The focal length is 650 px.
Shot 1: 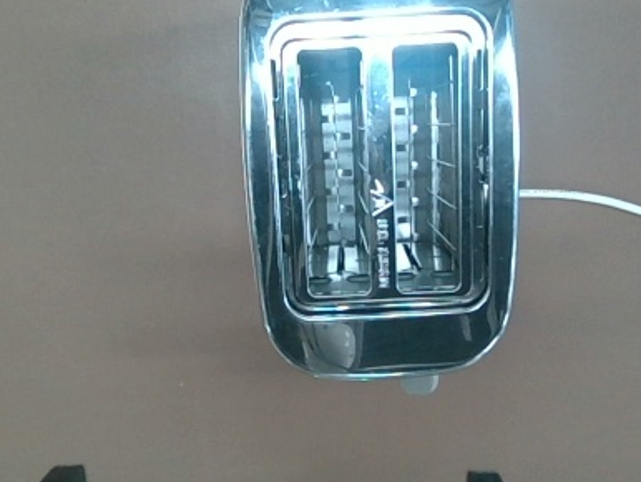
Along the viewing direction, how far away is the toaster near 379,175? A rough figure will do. Approx. 36 cm
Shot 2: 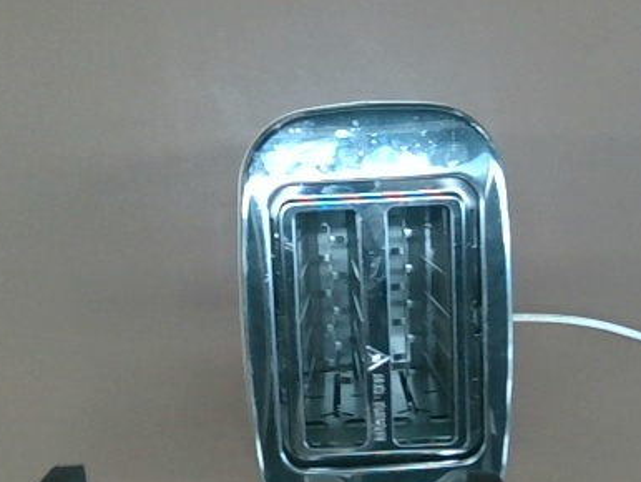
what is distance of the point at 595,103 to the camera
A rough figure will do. Approx. 53 cm
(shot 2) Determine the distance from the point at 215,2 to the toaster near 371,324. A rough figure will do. Approx. 31 cm
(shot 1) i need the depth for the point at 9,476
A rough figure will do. Approx. 60 cm
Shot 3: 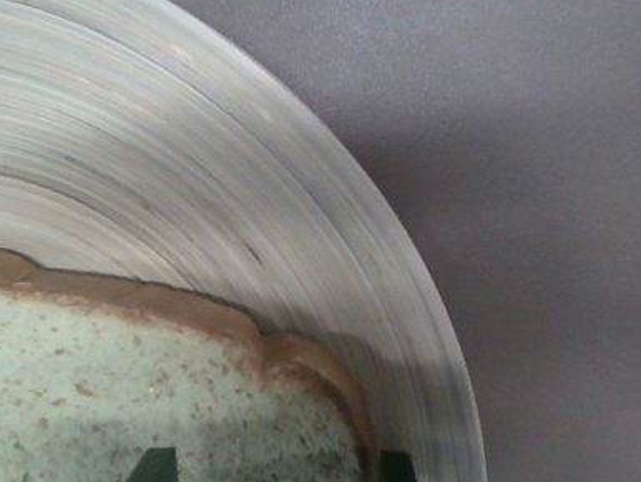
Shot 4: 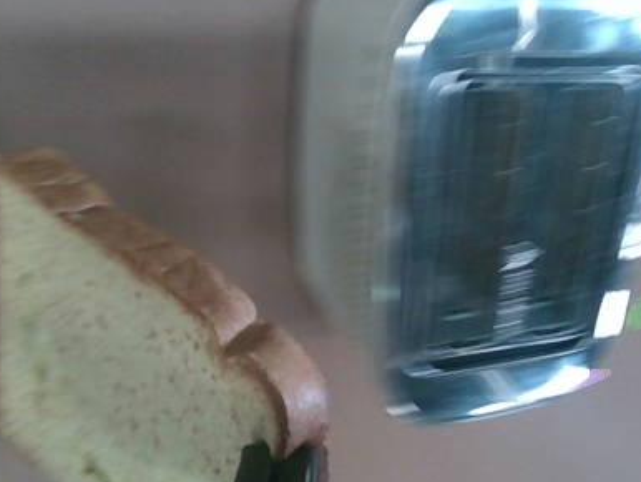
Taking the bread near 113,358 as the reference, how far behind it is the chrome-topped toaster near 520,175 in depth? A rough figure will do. Approx. 13 cm
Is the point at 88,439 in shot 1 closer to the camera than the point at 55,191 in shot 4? No
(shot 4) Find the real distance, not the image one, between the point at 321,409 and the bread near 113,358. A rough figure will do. Approx. 7 cm
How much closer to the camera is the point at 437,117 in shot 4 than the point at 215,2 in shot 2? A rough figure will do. 24 cm
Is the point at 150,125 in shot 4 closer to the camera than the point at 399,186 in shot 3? No
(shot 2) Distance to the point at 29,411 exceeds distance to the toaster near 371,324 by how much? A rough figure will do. Approx. 19 cm
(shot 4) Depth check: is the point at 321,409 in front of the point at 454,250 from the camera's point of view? Yes
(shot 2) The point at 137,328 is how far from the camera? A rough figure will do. Approx. 55 cm
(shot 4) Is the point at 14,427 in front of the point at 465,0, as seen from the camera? Yes
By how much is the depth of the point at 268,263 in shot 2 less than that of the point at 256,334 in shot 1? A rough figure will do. 20 cm
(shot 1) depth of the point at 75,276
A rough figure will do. Approx. 56 cm
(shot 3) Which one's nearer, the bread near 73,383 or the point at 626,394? The bread near 73,383
